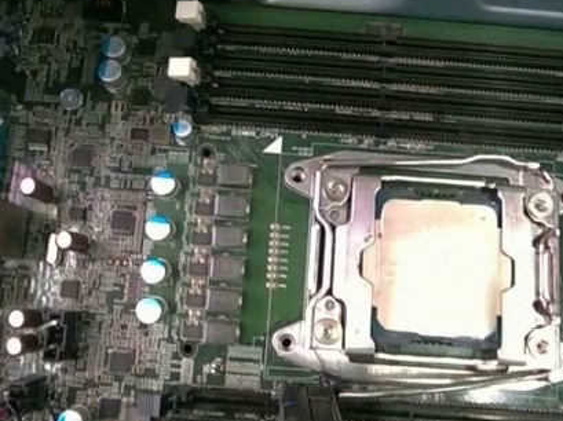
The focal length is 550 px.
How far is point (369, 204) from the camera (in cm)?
18.2
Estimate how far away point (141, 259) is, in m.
0.184
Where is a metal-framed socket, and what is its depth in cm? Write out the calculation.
Pixel: (321, 257)
Opposite edges: (307, 274), (559, 274)
Apparent size = 559 - 307 = 252 px
Physical size ~ 8.4 cm
Depth = focal length * physical size / apparent size = 550 * 8.4 / 252 = 18.3 cm
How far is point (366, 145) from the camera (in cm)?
19.1
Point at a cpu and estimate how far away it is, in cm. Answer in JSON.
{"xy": [441, 270], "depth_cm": 17.7}
